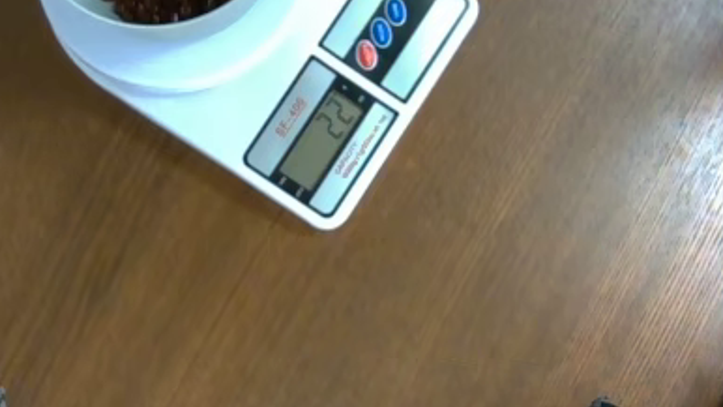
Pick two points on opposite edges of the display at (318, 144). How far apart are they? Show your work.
Real span ≈ 5.1 cm
Opposite edges: (294, 181), (348, 100)
Apparent span = sqrt((348 - 294)^2 + (181 - 100)^2) = 97 px
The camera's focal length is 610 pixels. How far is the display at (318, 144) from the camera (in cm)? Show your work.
Depth = focal length * real span / apparent span = 610 * 5.1 / 97 = 32.1 cm
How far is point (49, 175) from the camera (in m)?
0.341
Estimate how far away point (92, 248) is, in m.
0.336
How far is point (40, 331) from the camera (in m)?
0.332
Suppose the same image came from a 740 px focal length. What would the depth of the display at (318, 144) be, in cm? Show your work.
Depth = focal length * real span / apparent span = 740 * 5.1 / 97 = 38.9 cm
